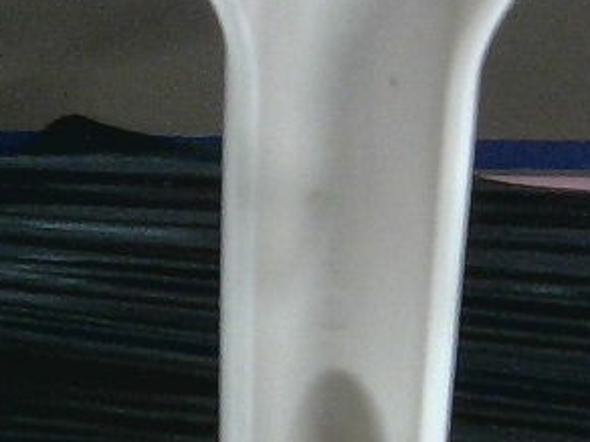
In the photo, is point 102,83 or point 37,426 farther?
point 102,83

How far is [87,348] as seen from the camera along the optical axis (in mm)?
196

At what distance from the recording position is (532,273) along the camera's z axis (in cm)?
21.7

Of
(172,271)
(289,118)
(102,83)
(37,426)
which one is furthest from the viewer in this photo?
(102,83)

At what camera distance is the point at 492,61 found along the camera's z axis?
232mm

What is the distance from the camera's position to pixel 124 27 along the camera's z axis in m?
0.23

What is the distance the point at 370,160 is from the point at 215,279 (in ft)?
0.27

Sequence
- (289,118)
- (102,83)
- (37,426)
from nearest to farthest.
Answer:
(289,118) → (37,426) → (102,83)

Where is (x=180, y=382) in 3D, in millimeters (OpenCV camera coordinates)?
(-23, 33, 189)

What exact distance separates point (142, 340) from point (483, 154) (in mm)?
106

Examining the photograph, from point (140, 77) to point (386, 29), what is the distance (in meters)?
0.12

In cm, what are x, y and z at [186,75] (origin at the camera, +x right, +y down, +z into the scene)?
(-2.7, -3.6, 23.6)

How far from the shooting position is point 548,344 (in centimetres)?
20.0

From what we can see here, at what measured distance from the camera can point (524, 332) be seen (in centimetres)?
20.3

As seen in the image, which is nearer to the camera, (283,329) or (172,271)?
(283,329)

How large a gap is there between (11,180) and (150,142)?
38 mm

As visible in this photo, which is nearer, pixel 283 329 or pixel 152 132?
pixel 283 329

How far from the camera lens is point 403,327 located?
0.14 meters

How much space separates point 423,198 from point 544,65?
11.0 centimetres

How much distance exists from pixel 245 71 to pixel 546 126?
5.10 inches

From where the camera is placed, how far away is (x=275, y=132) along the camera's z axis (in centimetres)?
13.5

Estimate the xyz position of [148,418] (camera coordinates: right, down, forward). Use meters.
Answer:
(-0.029, 0.039, 0.182)

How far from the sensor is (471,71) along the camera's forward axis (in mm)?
133
